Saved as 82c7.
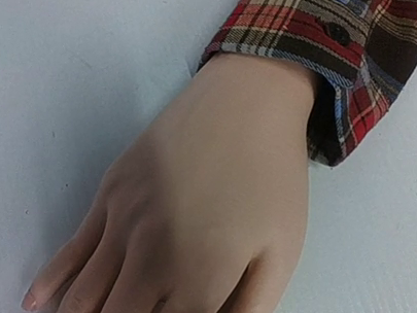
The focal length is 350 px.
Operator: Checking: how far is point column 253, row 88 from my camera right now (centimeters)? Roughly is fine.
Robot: Maybe 14 cm.
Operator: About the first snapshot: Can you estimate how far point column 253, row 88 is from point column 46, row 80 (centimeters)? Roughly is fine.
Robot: approx 12 cm
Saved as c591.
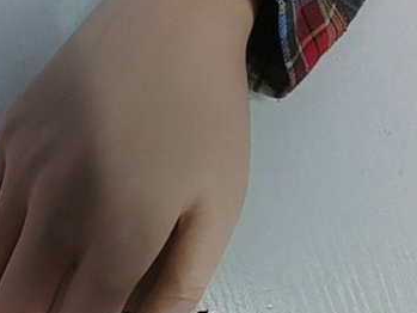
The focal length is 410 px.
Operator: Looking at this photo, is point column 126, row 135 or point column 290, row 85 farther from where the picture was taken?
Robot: Probably point column 290, row 85.
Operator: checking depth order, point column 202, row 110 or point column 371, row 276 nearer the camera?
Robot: Point column 202, row 110 sits closer.
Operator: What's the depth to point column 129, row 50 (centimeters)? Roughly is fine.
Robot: Point column 129, row 50 sits about 12 cm away.
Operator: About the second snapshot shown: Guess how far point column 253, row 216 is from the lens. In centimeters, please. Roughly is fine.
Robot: I'd say 15 cm.
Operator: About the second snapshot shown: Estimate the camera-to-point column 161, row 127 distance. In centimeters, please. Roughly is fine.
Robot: It's 12 cm away.
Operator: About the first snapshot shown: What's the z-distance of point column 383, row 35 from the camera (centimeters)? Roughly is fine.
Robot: Close to 20 cm.
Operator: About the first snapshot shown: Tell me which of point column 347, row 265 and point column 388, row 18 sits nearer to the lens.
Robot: Point column 347, row 265 is in front.
